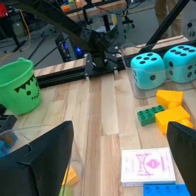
**Is the white-and-red picture card @ column 148, row 165 left or right of the gripper, and by how much? Give it in cm. A rough figure will do.**
7 centimetres right

**How far should the end effector advance along its axis to be level with the white-and-red picture card @ column 148, row 165? Give it in cm. A rough figure will do.**
16 centimetres

**Find how much the white-and-red picture card @ column 148, row 165 is above or below the end effector axis, per the wrist camera. Give it in cm. A rough figure will do.**
17 centimetres down

